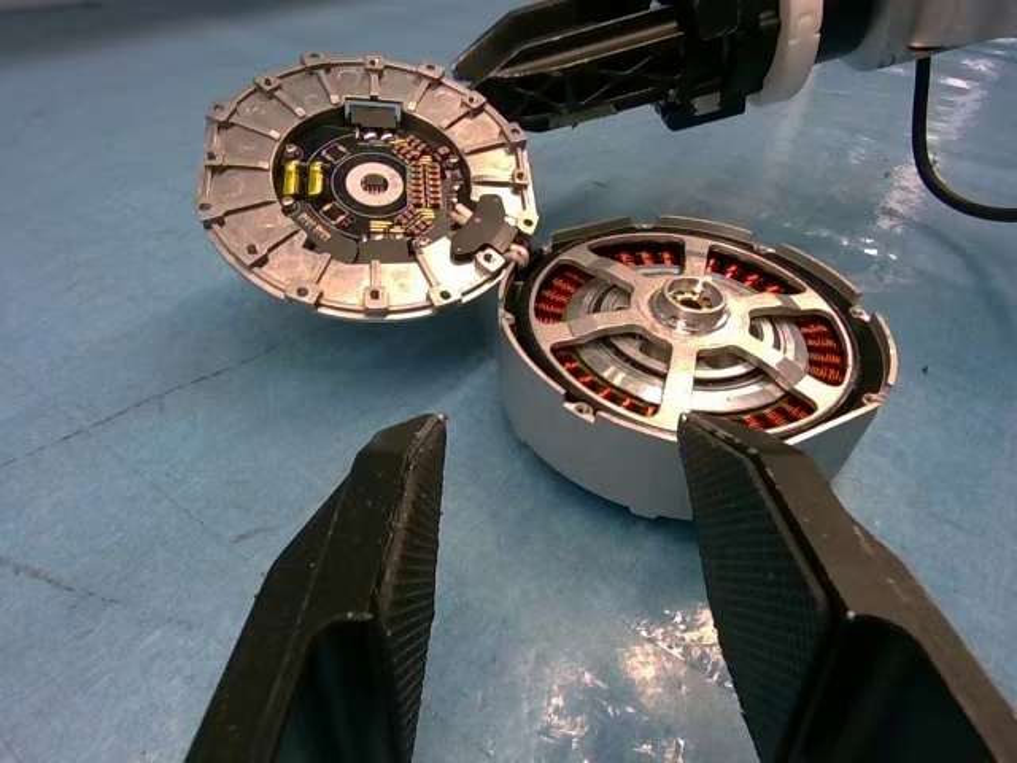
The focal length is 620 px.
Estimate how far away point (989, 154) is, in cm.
35.1
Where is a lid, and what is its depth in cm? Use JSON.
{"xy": [363, 182], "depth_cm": 17.8}
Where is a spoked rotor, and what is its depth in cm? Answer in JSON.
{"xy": [690, 302], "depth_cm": 16.3}
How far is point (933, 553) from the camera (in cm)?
16.2
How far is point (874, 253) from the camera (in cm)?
26.8
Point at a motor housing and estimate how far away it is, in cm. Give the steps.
Position in the image: (590, 442)
Opposite edges: (499, 367), (897, 367)
Span in pixels = 897 − 499 = 398 px
Physical span ≈ 9.7 cm
Depth = focal length × physical span / span in pixels = 620 × 9.7 / 398 = 15.1 cm
